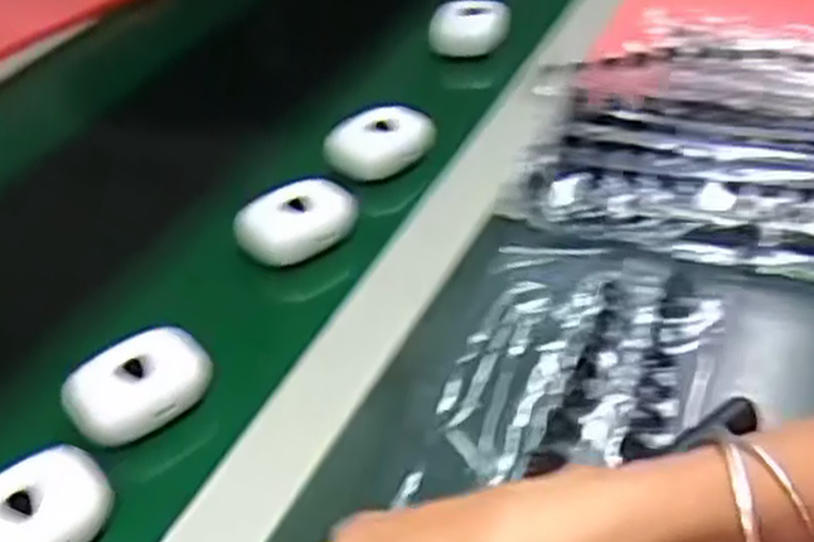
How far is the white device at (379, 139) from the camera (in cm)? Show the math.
Edge pixels: (330, 166), (430, 118)
True span ~ 6.9 cm
Apparent span = sqrt((430 - 330)**2 + (166 - 118)**2) = 111 px
Focal length ~ 940 px
Depth = focal length * true span / apparent span = 940 * 6.9 / 111 = 58.4 cm
